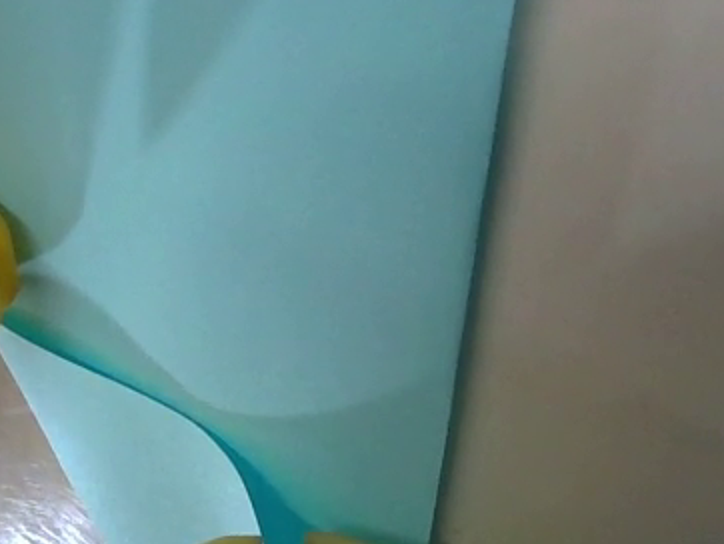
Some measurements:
I want to know how far the point at 375,323 is from the camera. (in mm) Number only.
Answer:
91
What's the camera-distance offset of the point at 209,37 beyond the point at 547,21? (in mm) Number only.
Answer:
20
which is nearer, the point at 193,281 or the point at 463,95
Answer:
point at 463,95
distance from camera to the point at 659,411? (in mm) Number only.
Answer:
77
Find the depth of the point at 525,237. (in mm) Number only.
Answer:
79
What is the true 3D distance from the point at 547,21 to the point at 209,37? (in mm) Number only.
Answer:
40
